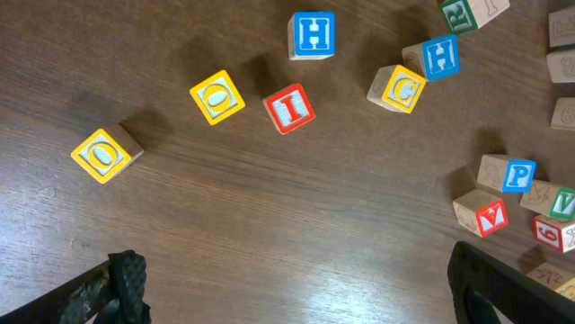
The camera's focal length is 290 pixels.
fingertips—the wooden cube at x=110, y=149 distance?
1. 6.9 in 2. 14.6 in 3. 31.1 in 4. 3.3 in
1. 6.9 in
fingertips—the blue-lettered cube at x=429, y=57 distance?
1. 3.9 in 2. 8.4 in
2. 8.4 in
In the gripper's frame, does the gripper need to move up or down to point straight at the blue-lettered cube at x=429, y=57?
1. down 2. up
2. up
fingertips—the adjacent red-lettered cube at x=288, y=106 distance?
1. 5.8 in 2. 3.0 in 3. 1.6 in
1. 5.8 in
